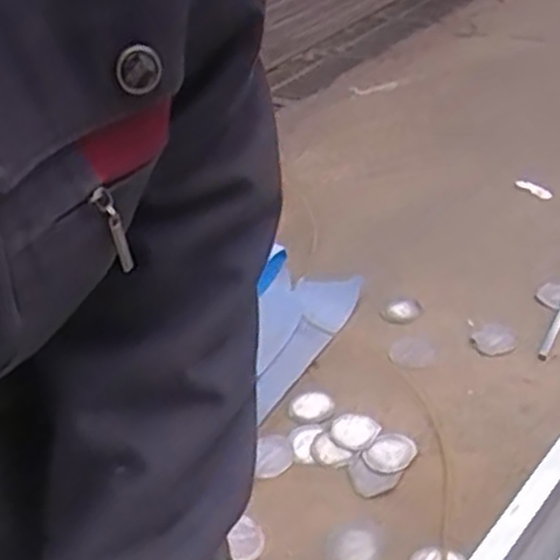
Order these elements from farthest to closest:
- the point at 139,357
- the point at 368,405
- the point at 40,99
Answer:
the point at 368,405, the point at 139,357, the point at 40,99

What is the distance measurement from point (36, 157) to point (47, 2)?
45 millimetres

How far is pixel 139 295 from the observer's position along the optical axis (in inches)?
14.56

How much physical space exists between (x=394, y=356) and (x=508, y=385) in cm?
26.5

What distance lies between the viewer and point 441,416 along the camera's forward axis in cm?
163.7

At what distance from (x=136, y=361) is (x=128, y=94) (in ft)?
0.513

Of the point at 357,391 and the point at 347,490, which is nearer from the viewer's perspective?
the point at 347,490

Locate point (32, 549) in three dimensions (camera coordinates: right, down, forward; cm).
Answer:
(-12.7, 13.9, 40.5)

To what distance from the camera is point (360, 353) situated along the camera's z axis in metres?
1.811

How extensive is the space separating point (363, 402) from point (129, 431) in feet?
4.436

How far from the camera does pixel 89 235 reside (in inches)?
10.28

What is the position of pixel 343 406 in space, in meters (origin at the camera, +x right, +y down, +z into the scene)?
(0.140, 0.279, 1.695)

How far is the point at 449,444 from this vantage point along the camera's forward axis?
1584 mm

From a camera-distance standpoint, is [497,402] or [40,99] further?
[497,402]

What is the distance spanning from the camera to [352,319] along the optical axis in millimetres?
1909

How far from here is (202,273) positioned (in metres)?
0.377

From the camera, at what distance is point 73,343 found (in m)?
0.373

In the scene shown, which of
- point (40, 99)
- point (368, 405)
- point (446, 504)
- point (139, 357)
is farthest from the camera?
point (368, 405)

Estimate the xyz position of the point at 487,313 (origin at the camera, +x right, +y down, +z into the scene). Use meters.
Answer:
(0.539, 0.087, 1.983)

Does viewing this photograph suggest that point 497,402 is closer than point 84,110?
No

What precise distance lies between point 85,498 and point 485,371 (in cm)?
151.9

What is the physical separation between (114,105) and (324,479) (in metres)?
1.388

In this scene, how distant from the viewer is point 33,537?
403 millimetres
